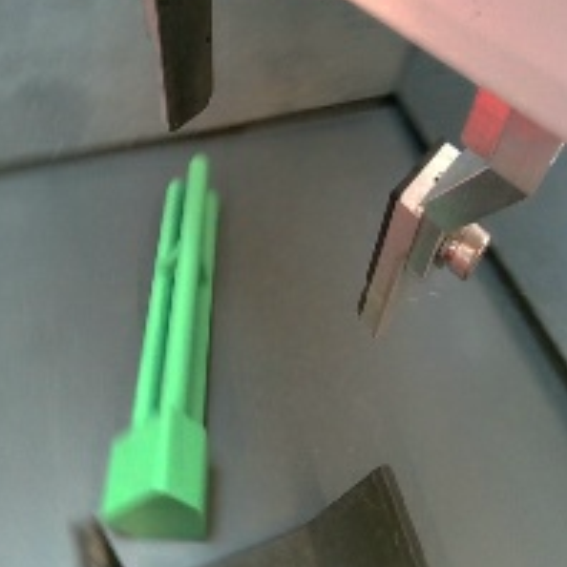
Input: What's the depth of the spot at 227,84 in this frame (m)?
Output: Approximately 0.30 m
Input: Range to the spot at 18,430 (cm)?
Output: Approximately 20 cm
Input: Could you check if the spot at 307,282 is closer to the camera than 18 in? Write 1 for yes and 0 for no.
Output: 1
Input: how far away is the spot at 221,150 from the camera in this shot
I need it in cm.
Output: Approximately 31 cm
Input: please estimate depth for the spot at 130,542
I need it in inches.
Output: Approximately 7 in
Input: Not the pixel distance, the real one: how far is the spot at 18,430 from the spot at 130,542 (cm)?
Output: Approximately 7 cm
